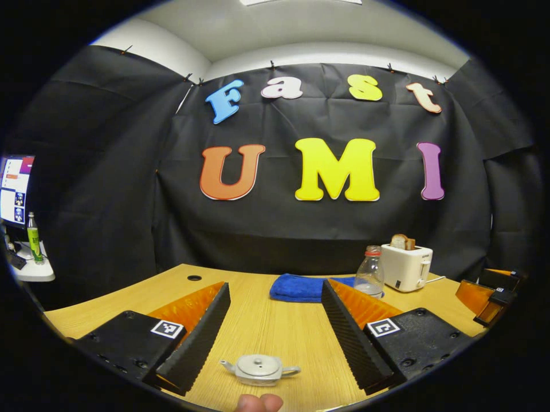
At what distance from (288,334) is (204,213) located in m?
0.644

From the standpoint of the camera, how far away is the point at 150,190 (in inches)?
30.95

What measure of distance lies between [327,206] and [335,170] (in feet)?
0.561

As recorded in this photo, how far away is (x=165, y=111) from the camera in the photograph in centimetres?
82.4

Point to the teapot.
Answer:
(259, 368)

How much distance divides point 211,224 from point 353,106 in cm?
91.5

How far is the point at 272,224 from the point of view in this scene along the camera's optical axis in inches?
28.33

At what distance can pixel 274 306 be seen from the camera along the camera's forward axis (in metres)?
0.433

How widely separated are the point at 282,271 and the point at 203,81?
1438 millimetres

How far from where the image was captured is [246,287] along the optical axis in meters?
0.554

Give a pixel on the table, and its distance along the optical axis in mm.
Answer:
(268, 320), 354 mm

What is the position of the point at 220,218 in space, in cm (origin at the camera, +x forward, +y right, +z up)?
(75.6, -23.2, -6.2)

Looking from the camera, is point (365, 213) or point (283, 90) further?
point (283, 90)

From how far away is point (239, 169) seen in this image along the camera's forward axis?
0.782m

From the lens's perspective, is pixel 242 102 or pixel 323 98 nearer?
pixel 323 98

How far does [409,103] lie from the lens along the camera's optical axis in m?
0.637

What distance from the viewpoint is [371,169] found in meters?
0.670

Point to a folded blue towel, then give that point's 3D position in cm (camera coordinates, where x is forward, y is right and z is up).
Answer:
[299, 285], at (52.2, 7.8, -28.6)

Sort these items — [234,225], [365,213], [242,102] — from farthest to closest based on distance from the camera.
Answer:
[242,102] > [234,225] > [365,213]

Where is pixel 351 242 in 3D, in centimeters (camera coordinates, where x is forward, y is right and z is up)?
(65.9, 30.0, -16.3)
